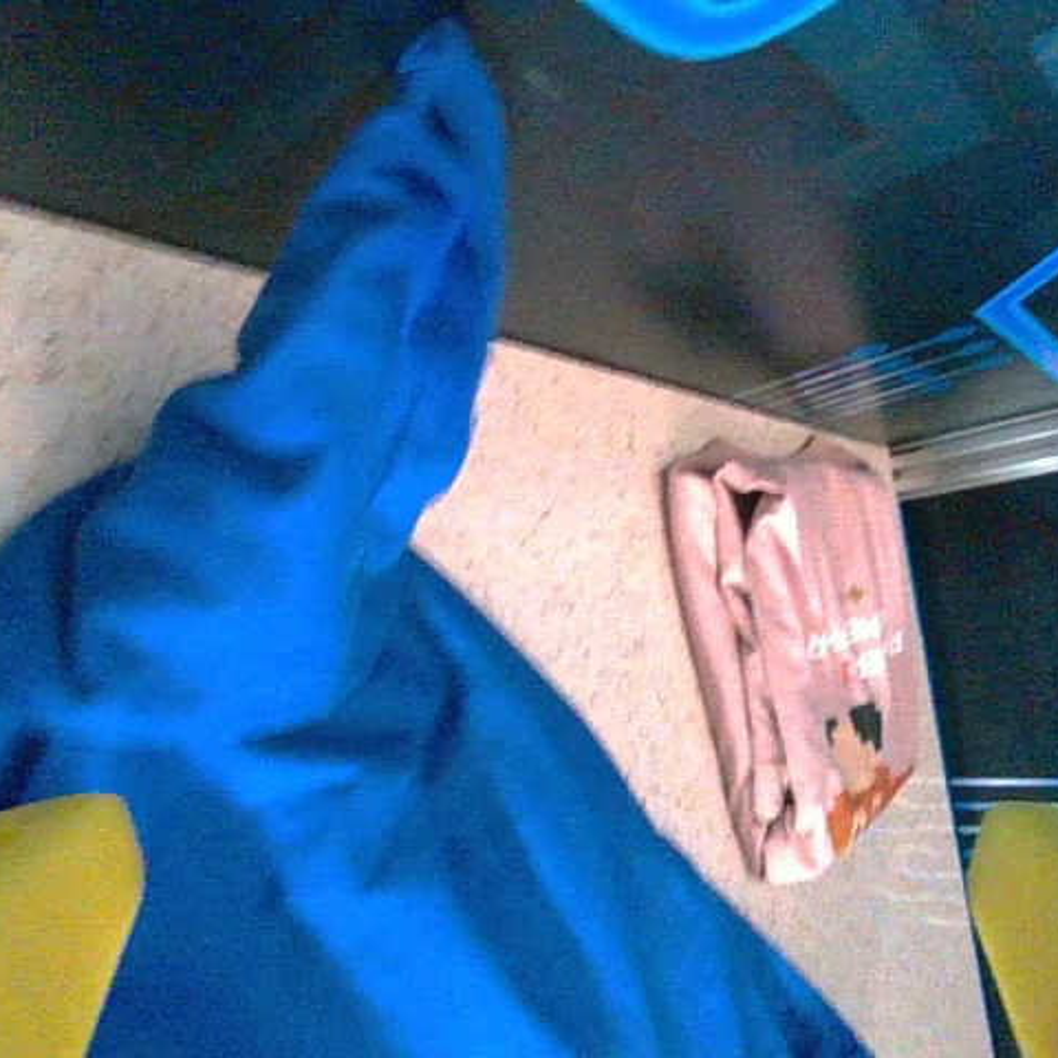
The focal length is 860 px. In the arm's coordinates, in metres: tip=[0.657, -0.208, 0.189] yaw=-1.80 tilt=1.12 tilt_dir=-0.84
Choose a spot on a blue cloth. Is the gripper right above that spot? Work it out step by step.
Blue cloth: pixel (404, 860)
Spot straight below the gripper: (12, 837)
Error right in the image ≈ 0.095 m
Error up in the image ≈ -0.005 m
Image right, in the arm's axes = (cos(yaw), sin(yaw)) = (cos(-1.80), sin(-1.80)) = (-0.227, -0.974)
Image up, in the arm's axes = (-sin(yaw), cos(yaw)) = (0.974, -0.227)
Move = error right × image right + error up × image up = 0.095 × (-0.227, -0.974) + (-0.005) × (0.974, -0.227) = (-0.026, -0.091) m
New position = tip + move = (0.657, -0.208) + (-0.026, -0.091) = (0.631, -0.299) m
Distance to move = √((-0.026)² + (-0.091)²) = 0.095 m
Lined up (within 0.02 m)? 0.095 ≥ 0.02, so no
